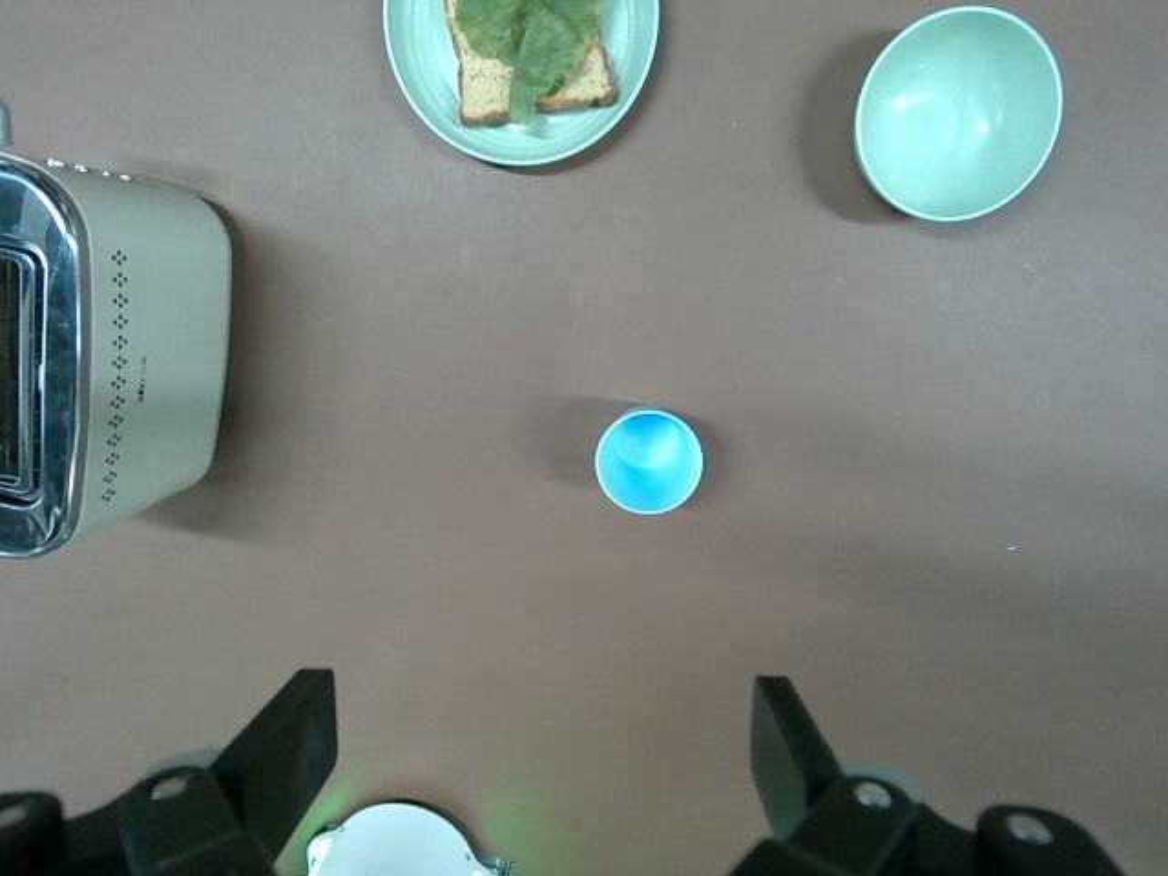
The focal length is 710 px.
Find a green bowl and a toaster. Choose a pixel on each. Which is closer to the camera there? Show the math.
Green bowl: at (959, 114), depth ≈ 51.1 cm
Toaster: at (115, 260), depth ≈ 43.5 cm
Depths: 43.5 < 51.1
Closer: toaster
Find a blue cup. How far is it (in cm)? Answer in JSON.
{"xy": [646, 455], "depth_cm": 58.8}
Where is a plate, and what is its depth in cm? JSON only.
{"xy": [420, 46], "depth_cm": 52.2}
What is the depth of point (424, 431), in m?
0.603
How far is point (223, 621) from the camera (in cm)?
65.6
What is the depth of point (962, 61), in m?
0.495
